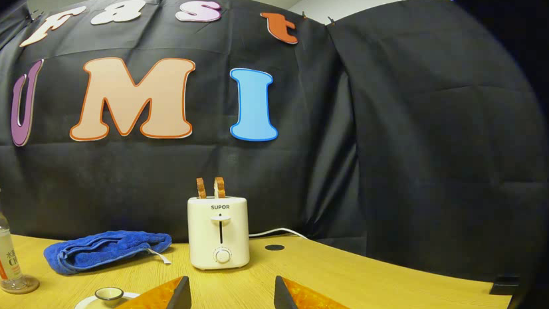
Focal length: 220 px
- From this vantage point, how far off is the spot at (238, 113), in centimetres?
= 70.5
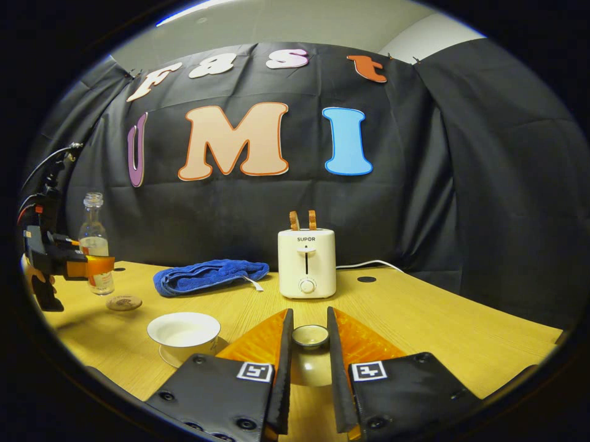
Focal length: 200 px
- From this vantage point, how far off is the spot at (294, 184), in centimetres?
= 63.9
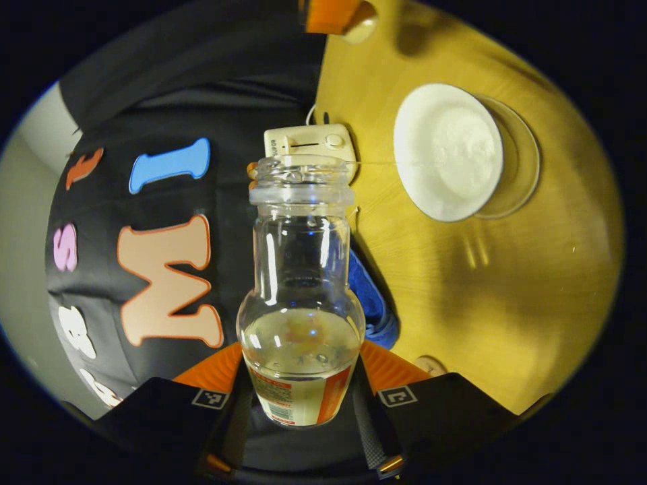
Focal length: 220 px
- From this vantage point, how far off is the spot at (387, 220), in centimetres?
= 28.9
